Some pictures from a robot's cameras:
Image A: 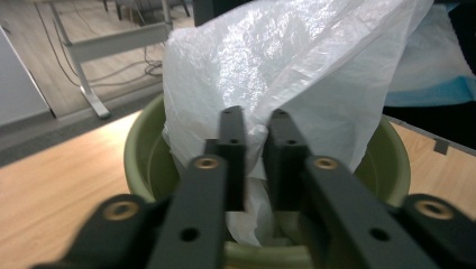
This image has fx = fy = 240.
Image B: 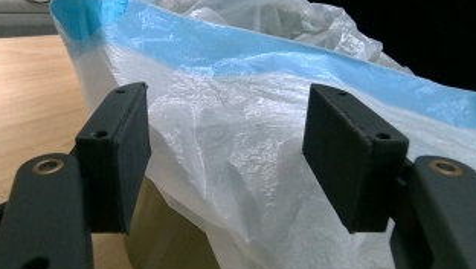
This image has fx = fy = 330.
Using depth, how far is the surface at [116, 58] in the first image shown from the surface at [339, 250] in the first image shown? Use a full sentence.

The direct distance between the surface at [116, 58] in the first image shown and the surface at [339, 250] in the first image shown works out to 268 centimetres.

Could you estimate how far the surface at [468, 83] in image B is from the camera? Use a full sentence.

From the look of it, the surface at [468, 83] in image B is 109 centimetres from the camera.

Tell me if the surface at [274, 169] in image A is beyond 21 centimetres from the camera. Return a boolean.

False

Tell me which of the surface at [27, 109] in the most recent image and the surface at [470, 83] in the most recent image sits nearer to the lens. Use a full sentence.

When the surface at [27, 109] in the most recent image and the surface at [470, 83] in the most recent image are compared by distance to the camera, the closer is the surface at [27, 109] in the most recent image.

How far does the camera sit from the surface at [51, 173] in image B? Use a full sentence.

The camera sees the surface at [51, 173] in image B at a depth of 7 centimetres.

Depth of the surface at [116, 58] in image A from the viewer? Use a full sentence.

The range from the camera to the surface at [116, 58] in image A is 233 centimetres.

